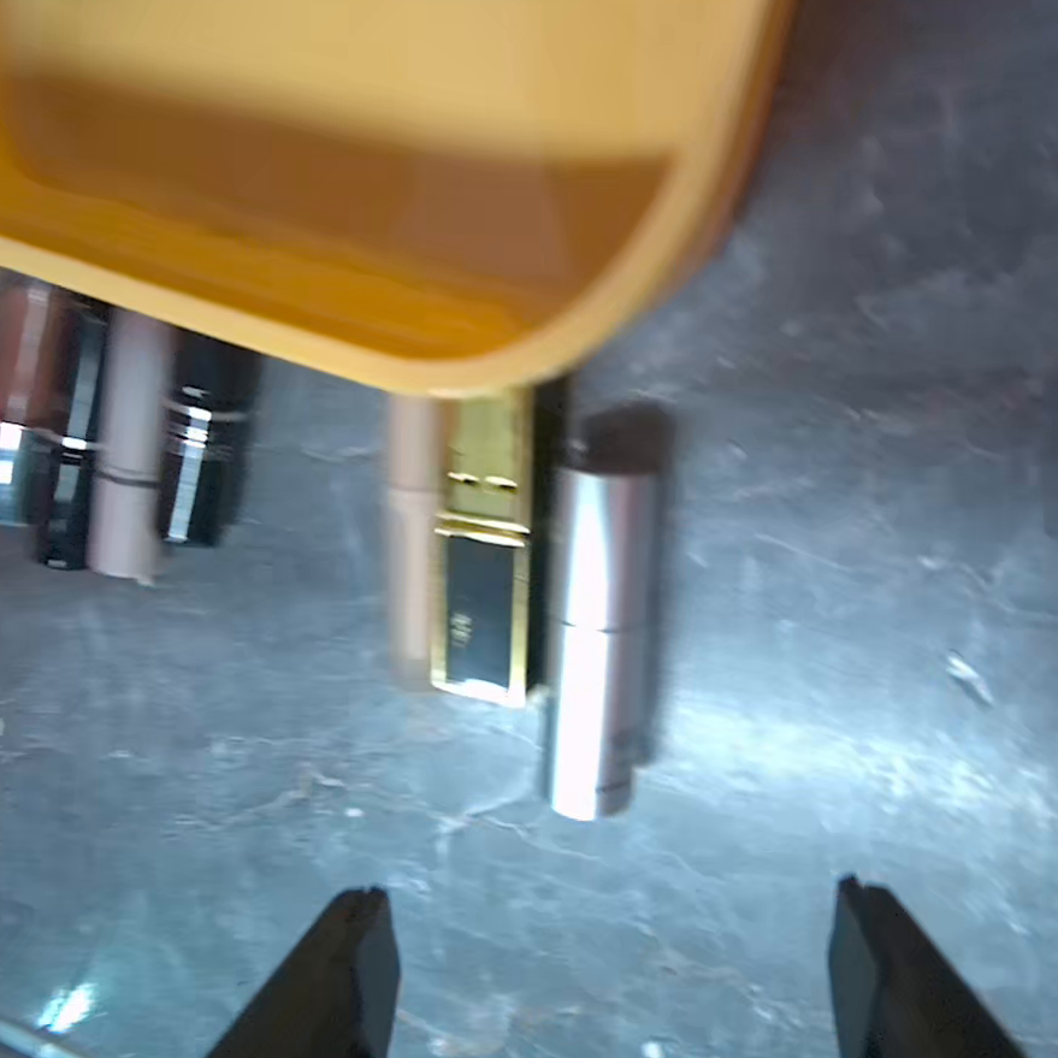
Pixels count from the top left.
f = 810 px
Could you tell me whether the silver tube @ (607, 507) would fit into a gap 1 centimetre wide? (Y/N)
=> N
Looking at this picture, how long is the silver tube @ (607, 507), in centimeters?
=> 7 centimetres
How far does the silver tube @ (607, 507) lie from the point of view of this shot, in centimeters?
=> 18 centimetres
